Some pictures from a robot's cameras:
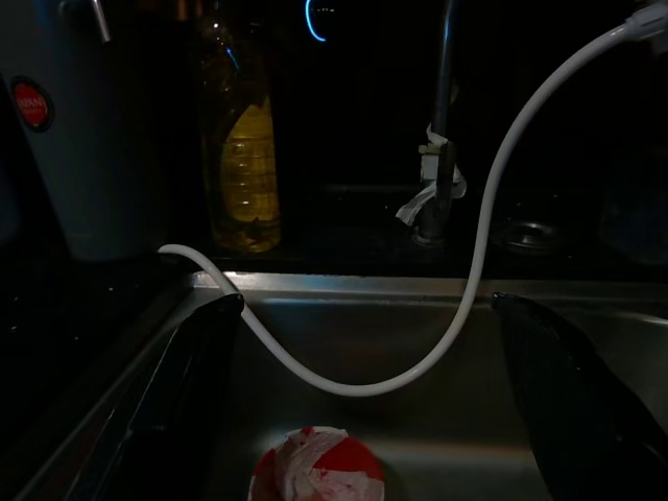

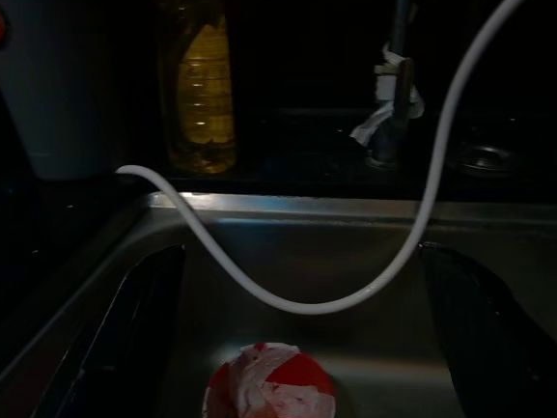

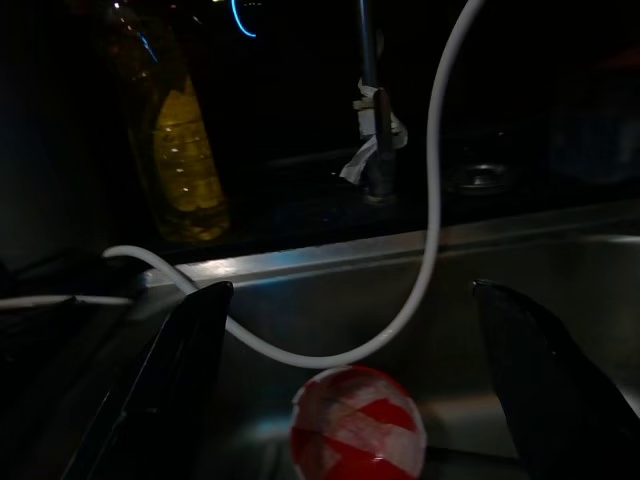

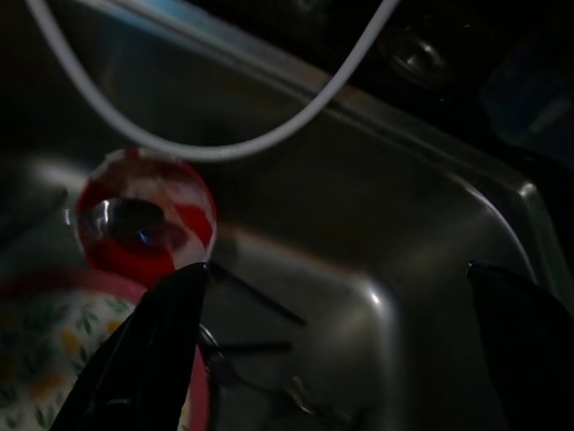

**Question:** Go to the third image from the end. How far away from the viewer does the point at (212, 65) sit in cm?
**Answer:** Around 38.7 centimetres

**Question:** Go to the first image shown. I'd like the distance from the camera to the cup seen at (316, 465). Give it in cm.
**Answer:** Around 43.3 centimetres

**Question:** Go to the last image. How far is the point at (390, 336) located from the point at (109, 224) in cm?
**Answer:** Around 30.4 centimetres

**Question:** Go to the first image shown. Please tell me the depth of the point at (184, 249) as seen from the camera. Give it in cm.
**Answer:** Around 43.5 centimetres

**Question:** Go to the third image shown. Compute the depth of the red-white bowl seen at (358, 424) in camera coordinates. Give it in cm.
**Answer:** Around 41.2 centimetres

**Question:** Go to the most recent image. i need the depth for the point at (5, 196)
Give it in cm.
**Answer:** Around 39.2 centimetres

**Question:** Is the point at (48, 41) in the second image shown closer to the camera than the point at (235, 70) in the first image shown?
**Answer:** Yes

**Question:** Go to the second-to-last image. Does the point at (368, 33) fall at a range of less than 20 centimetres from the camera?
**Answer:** No

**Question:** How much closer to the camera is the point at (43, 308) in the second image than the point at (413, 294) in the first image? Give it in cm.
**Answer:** 14.4 centimetres

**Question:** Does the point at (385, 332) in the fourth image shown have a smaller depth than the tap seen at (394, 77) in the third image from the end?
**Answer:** No

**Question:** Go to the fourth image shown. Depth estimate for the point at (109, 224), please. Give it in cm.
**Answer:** Around 39.6 centimetres

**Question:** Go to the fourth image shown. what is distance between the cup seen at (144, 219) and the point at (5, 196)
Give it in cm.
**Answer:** Around 11.9 centimetres

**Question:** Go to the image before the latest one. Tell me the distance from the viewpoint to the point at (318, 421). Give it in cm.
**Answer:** Around 40.2 centimetres

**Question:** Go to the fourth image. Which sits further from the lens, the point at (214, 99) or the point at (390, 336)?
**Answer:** The point at (390, 336)

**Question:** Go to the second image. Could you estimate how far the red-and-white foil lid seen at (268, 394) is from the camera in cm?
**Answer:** Around 41.7 centimetres

